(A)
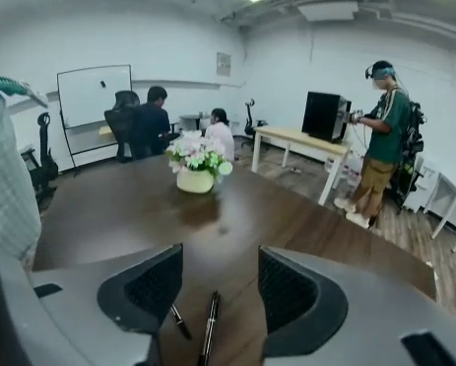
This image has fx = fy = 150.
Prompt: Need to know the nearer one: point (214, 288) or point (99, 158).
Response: Point (214, 288).

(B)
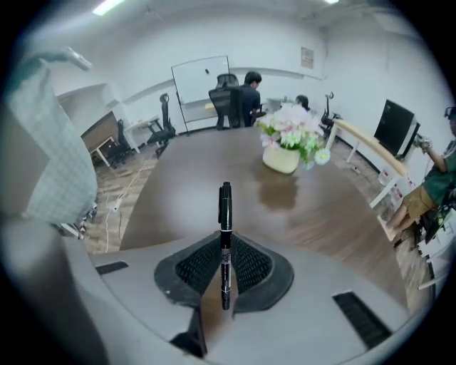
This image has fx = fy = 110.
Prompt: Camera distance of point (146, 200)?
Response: 33 centimetres.

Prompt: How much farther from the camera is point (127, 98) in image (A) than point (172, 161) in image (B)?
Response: 68 centimetres.

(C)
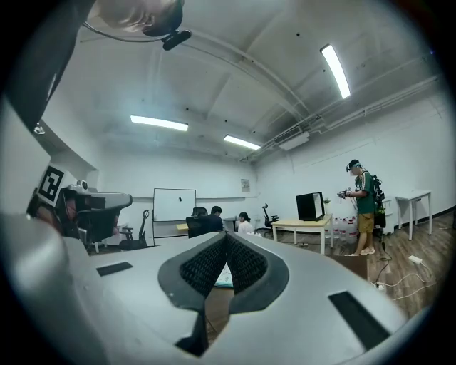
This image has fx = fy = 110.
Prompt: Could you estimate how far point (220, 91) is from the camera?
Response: 191 centimetres.

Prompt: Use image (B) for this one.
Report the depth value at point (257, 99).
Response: 126 centimetres.

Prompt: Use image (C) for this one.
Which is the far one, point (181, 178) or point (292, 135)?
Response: Point (181, 178).

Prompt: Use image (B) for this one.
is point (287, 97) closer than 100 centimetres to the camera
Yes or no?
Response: No.

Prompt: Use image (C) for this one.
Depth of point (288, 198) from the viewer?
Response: 348 centimetres.

